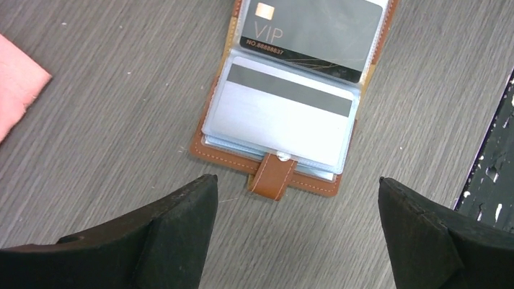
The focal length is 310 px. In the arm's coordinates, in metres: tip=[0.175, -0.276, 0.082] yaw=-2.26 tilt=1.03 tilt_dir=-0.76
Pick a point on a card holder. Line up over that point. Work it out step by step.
Card holder: at (286, 160)
Where the gripper would land: (287, 186)
Offset right in the image: about -0.001 m
Offset up in the image: about 0.017 m
Image right, in the arm's axes = (cos(yaw), sin(yaw)) = (cos(-2.26), sin(-2.26)) = (-0.636, -0.772)
Image up, in the arm's axes = (-sin(yaw), cos(yaw)) = (0.772, -0.636)
Move = offset right * image right + offset up * image up = -0.001 * (-0.636, -0.772) + 0.017 * (0.772, -0.636) = (0.014, -0.010) m
Goal = tip + move = (0.175, -0.276) + (0.014, -0.010) = (0.189, -0.286) m
Length of the move = sqrt(0.014^2 + (-0.010)^2) = 0.017 m
Lined up before moving (within 0.02 m)? 0.017 < 0.02, so yes
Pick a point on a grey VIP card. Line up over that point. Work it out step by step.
Grey VIP card: at (312, 24)
Where the gripper would land: (287, 186)
Offset right in the image: about 0.015 m
Offset up in the image: about 0.108 m
Image right, in the arm's axes = (cos(yaw), sin(yaw)) = (cos(-2.26), sin(-2.26)) = (-0.636, -0.772)
Image up, in the arm's axes = (-sin(yaw), cos(yaw)) = (0.772, -0.636)
Move = offset right * image right + offset up * image up = 0.015 * (-0.636, -0.772) + 0.108 * (0.772, -0.636) = (0.074, -0.080) m
Goal = tip + move = (0.175, -0.276) + (0.074, -0.080) = (0.249, -0.356) m
Length of the move = sqrt(0.074^2 + (-0.080)^2) = 0.109 m
Lined up before moving (within 0.02 m)? 0.109 >= 0.02, so no
